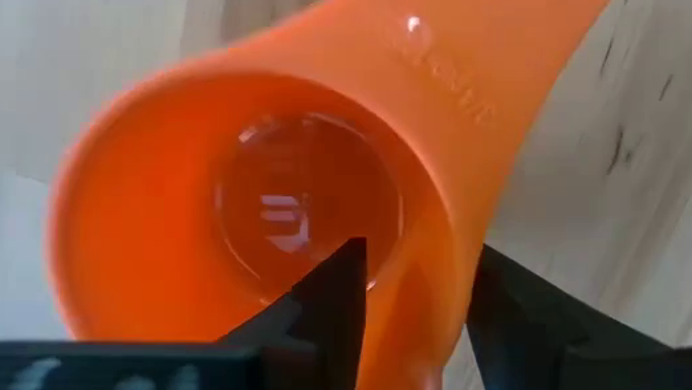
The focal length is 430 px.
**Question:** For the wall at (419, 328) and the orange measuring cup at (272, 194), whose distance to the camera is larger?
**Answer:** orange measuring cup

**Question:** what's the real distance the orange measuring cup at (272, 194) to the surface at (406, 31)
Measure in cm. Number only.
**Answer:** 6.7

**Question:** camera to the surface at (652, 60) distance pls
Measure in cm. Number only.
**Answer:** 10.8

